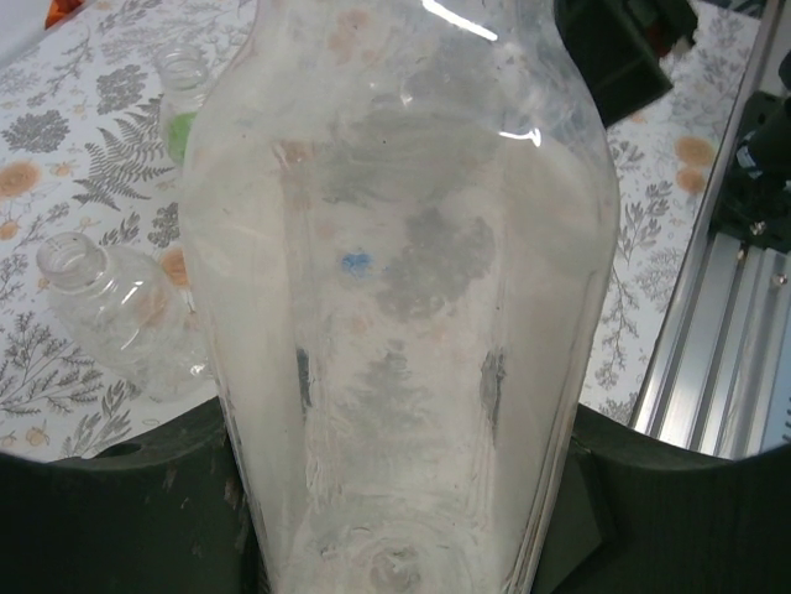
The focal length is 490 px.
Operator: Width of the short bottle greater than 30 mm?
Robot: Yes.
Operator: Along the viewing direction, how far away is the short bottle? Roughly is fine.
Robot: Looks like 259 mm.
